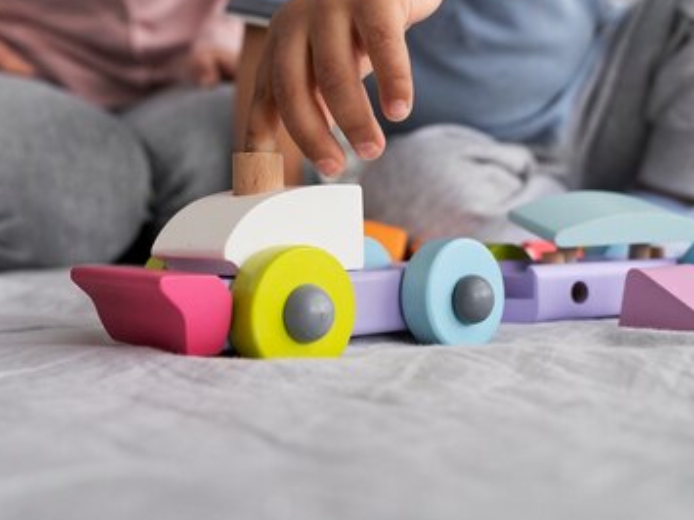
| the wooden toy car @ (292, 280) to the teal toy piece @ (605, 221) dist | 0.18 m |
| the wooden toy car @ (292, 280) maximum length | 0.17 m |
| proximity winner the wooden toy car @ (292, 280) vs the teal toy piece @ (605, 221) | The wooden toy car |
